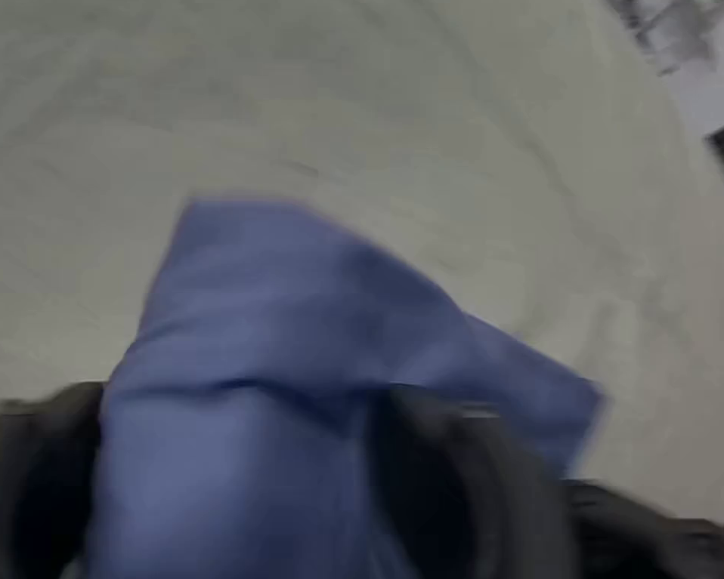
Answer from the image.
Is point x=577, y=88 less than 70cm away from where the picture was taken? Yes.
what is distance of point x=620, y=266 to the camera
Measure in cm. 34.4cm.
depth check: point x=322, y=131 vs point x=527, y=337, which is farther Point x=527, y=337.
